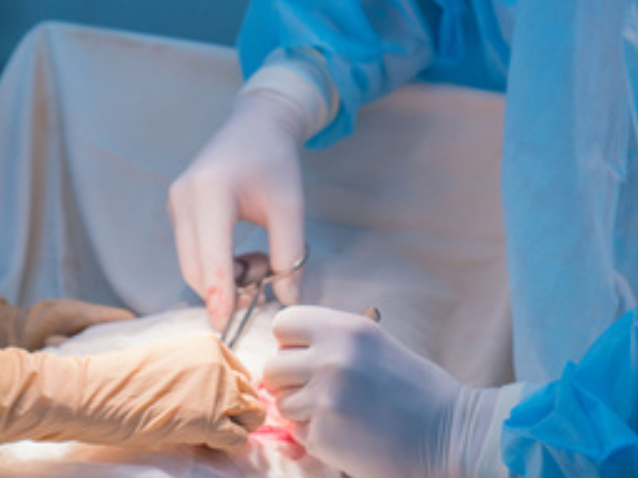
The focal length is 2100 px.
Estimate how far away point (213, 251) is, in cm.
136.3
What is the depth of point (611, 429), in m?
1.063
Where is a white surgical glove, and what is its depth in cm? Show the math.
Pixel: (251, 181)
Edge pixels: (213, 326), (298, 58)
Apparent size = √((298 − 213)² + (326 − 58)²) = 281 px
Actual size ≈ 18.6 cm
Depth = focal length × actual size ÷ apparent size = 2100 × 18.6 ÷ 281 = 139.0 cm
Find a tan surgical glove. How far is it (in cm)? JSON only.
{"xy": [93, 396], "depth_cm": 117.4}
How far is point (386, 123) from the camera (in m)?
1.514
